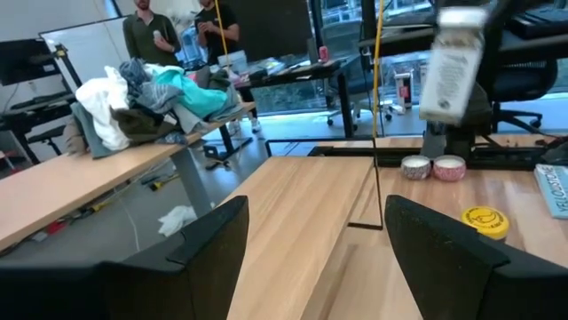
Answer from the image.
Query: How far does the camera sit from the white-lidded jar at (453, 62)?
Result: About 0.29 meters from the camera.
Query: How far is the surface at (78, 166) beyond the surface at (378, 155) as seen from the camera?
Result: Roughly 0.41 meters farther from the camera.
Query: Of the surface at (274, 51) and the surface at (264, 300), which sits deeper in the scene?
Result: The surface at (274, 51) is the farther one.
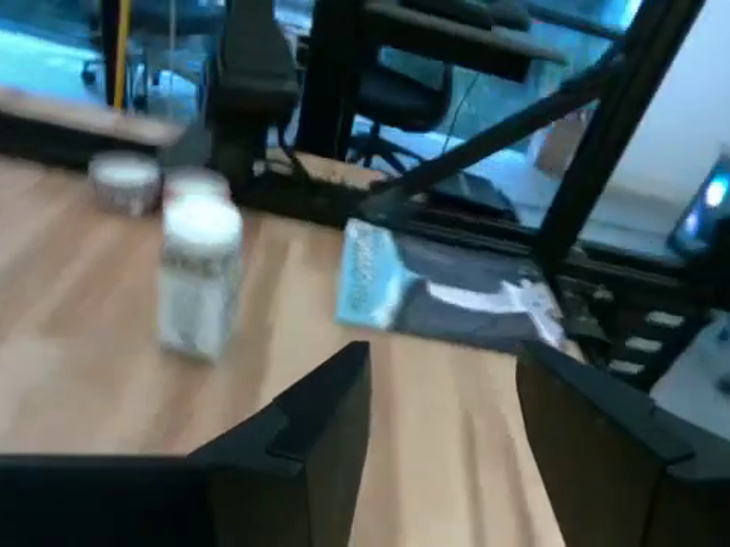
Query: How far does the camera sit from the surface at (429, 123)?
Result: About 2.19 meters from the camera.
Query: Of the surface at (101, 190) and the surface at (206, 385), which sits deeper in the scene?
Result: The surface at (101, 190) is the farther one.
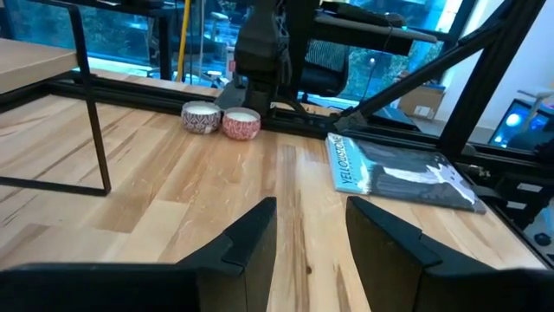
Query: How far does the camera sit from the midpoint at (312, 243)?
Result: About 0.29 meters from the camera.
Query: Of the surface at (174, 48) and the surface at (481, 98), which sits deeper in the scene?
Result: The surface at (174, 48) is the farther one.
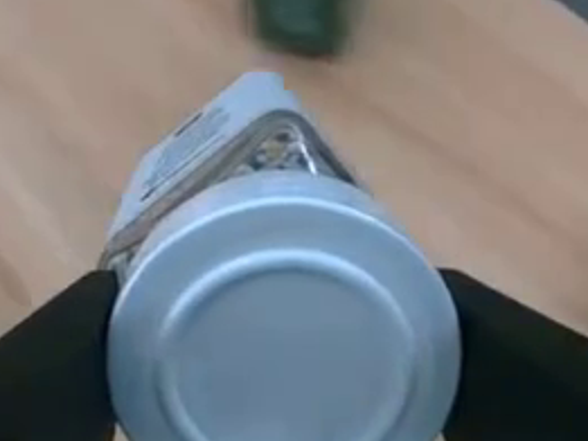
Query: How far does the camera sit from the surface at (557, 140)?
Result: About 0.31 meters from the camera.
Query: Of the surface at (429, 185) and the surface at (7, 284), which sits deeper in the scene?
Result: The surface at (7, 284) is the farther one.
